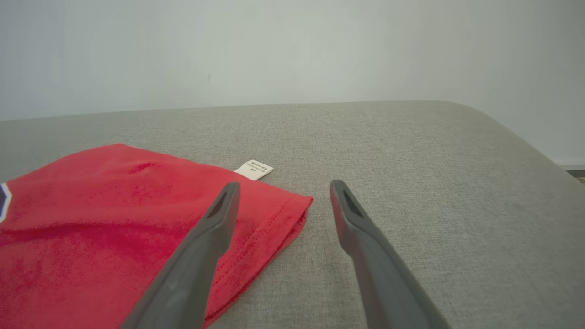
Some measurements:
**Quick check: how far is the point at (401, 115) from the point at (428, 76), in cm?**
Approximately 25.7 cm.

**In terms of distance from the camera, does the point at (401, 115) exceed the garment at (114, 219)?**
Yes.

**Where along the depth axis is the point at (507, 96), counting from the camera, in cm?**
Approximately 50.4 cm.

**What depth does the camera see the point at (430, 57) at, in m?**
Approximately 0.455 m.

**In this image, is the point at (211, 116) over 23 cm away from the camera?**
Yes.

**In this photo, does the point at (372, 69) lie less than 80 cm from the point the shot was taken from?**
Yes.

